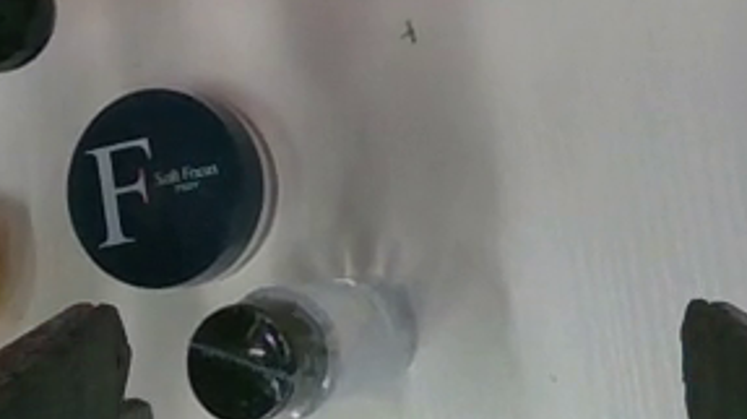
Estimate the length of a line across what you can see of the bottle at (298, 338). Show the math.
Physical size ≈ 3.1 cm
Endpoints: (286, 288), (316, 409)
Size in pixels = √((316 - 286)² + (409 - 288)²) = 125 px
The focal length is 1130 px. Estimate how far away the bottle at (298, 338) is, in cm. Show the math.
Depth = focal length · physical size / size in pixels = 1130 · 3.1 / 125 = 28.0 cm
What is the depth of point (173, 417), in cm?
37.8
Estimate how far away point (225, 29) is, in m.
0.376
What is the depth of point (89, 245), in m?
0.361
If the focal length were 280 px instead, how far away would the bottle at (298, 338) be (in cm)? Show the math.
Depth = focal length · physical size / size in pixels = 280 · 3.1 / 125 = 6.9 cm
